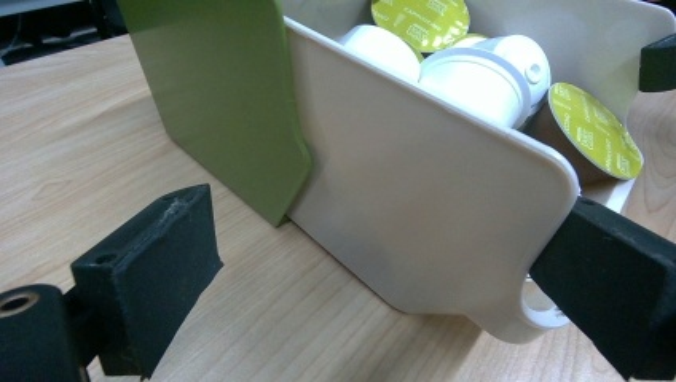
the surface at (525, 336) camera distance ... 10 centimetres
the surface at (601, 113) camera distance ... 17 centimetres
the surface at (188, 158) camera distance ... 23 centimetres
the surface at (302, 290) camera distance ... 17 centimetres
the surface at (455, 279) camera distance ... 11 centimetres
the surface at (354, 282) camera distance ... 18 centimetres
the surface at (458, 182) to the surface at (354, 282) straight line ... 10 centimetres
camera-to-surface at (458, 182) distance ... 9 centimetres
